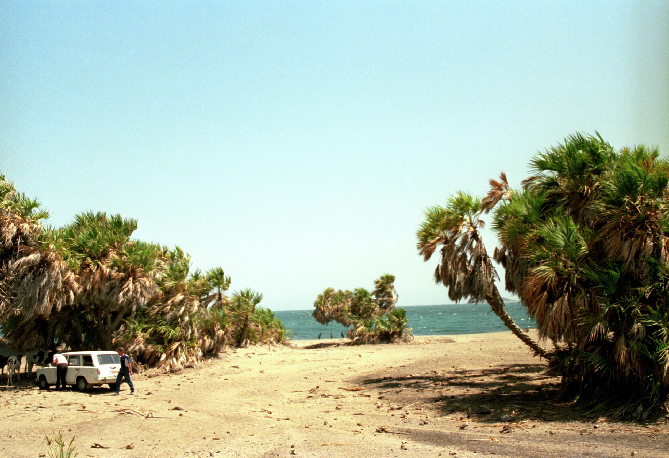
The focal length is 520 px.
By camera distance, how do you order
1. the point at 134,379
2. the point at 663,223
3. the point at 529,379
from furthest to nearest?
the point at 134,379, the point at 529,379, the point at 663,223

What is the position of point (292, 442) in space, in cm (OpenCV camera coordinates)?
(-82, 418, 1021)

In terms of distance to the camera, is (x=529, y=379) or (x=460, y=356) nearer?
(x=529, y=379)

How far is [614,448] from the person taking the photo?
348 inches

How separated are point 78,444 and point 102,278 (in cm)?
993

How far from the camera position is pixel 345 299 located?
40.1 metres

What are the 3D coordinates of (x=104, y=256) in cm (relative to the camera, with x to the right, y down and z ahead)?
(-883, 103, 1994)

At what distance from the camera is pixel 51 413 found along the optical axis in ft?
42.2

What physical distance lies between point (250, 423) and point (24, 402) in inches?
281

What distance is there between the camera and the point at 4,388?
17.3 meters

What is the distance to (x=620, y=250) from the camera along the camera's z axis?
11.4m

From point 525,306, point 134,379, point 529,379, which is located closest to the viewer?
point 525,306

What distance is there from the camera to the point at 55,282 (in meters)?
17.1

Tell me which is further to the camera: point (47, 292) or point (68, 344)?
point (68, 344)

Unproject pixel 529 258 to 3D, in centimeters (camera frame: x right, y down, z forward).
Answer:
(527, 81, 1408)

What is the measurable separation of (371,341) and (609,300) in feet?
72.5

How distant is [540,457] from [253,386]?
1132 centimetres

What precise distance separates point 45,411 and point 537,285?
1244 cm

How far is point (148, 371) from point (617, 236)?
16.7 meters

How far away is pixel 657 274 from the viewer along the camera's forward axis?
35.9ft

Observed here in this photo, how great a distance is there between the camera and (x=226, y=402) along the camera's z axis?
15.1 meters

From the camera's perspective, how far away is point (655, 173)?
11711 millimetres

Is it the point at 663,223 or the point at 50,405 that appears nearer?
the point at 663,223
